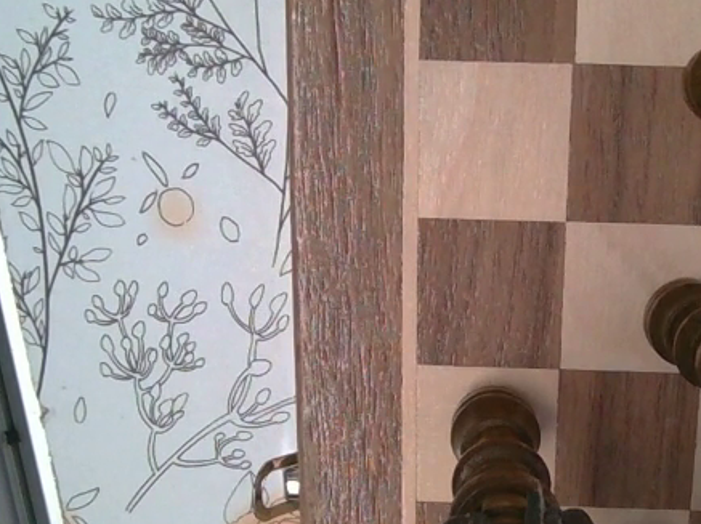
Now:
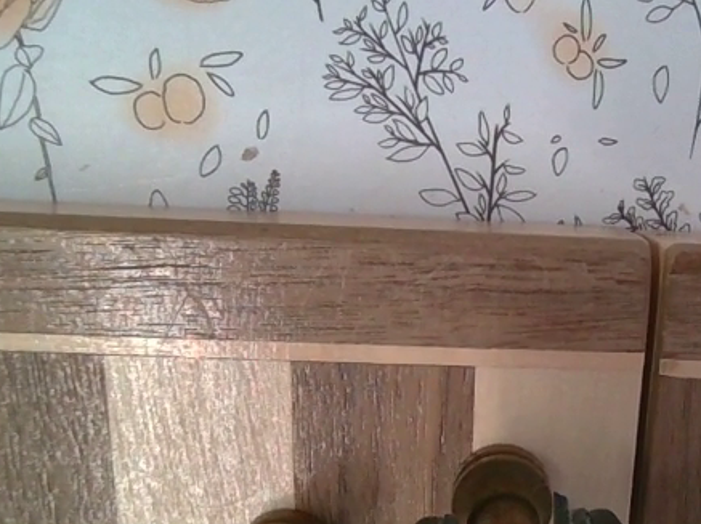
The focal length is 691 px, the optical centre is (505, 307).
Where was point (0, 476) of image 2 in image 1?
[481, 13]
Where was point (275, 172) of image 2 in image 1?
out of view
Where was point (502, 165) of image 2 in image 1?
out of view
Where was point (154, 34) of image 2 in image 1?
out of view
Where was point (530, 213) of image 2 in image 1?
out of view
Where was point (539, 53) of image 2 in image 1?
out of view
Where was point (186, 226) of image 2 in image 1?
out of view
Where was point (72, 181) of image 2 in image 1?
out of view
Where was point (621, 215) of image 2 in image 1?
out of view
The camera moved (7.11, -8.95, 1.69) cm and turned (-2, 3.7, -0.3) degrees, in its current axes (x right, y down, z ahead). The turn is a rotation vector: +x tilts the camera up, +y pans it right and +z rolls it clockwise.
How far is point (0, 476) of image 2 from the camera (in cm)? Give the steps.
In image 1: (481, 13)
Lens distortion: small
With the camera's turn undone = (481, 13) rotated by (2, -3.7, 0.3) degrees = (437, -18)
Shift in y = -18 - 476 = -494 px
Pixels from centre = -18 - 307 = -325 px
Depth = (focal length · move down - pixels from centre · move ahead) / shift = (691 · (-8.95) - (-325) · 1.69) / (-494) = (-6184.45 - (-549.25)) / (-494) = -5635.2 / (-494) = 11.4 cm
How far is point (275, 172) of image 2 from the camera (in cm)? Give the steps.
In image 1: out of view, so can't triangulate
Depth by eye ≈ 12.9 cm
